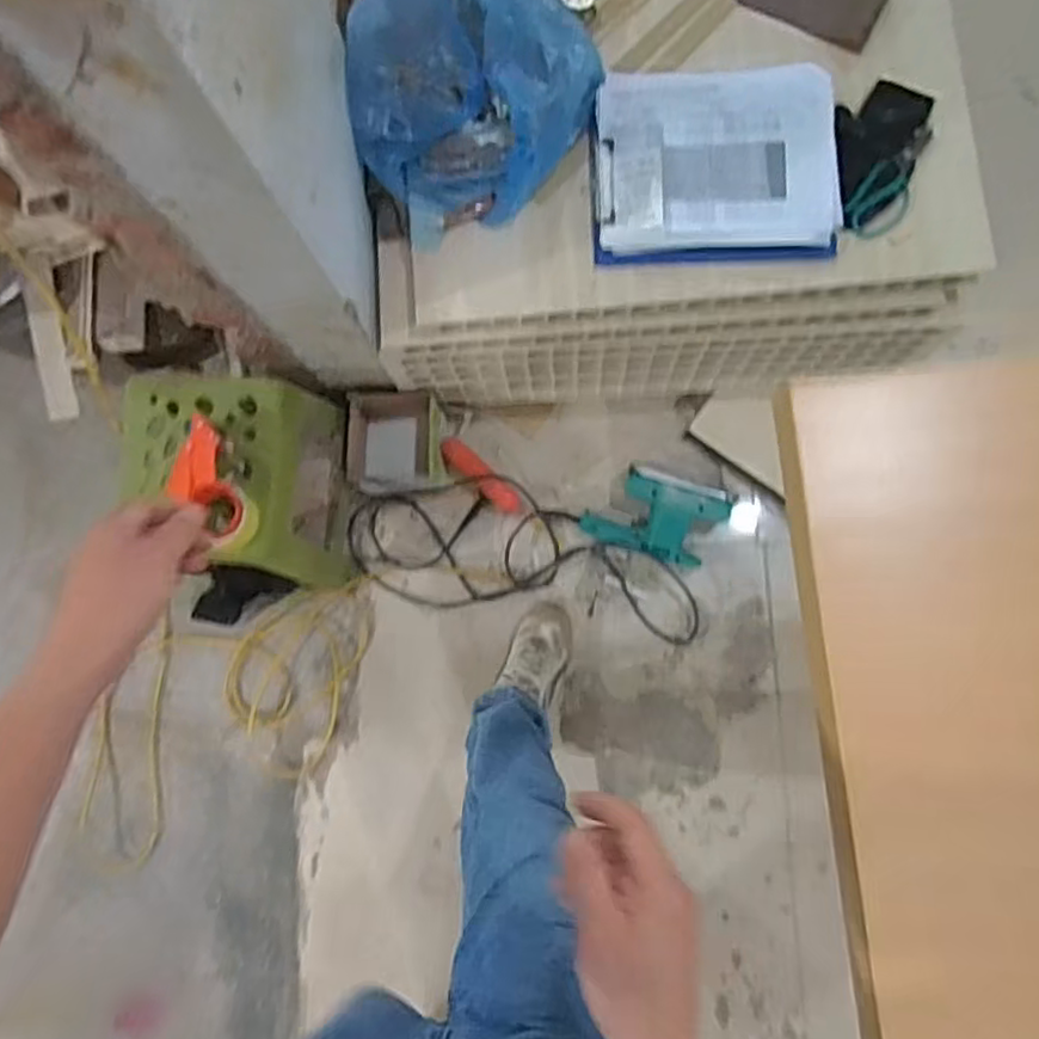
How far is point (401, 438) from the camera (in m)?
1.244
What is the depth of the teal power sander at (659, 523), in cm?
128.8
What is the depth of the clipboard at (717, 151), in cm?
102.1
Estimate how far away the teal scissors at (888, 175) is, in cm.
102.1
